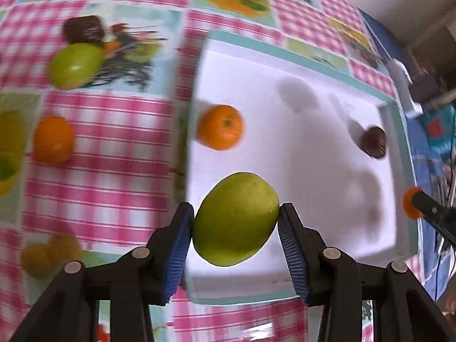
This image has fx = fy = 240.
At a 20mm opening, is the green fruit at (235, 218) too wide for the gripper fingers?
Yes.
Seen from the wrist camera, is moving the green fruit at (235, 218) toward the white tray at (306, 152) a move to the right or to the left?
right
With the white tray at (306, 152) as the destination, does the green fruit at (235, 218) travel closer to the camera or farther from the camera?
farther
Using the white tray at (306, 152) as the anchor, which vertical direction in the image is the green fruit at (235, 218)? Answer up or down.
down
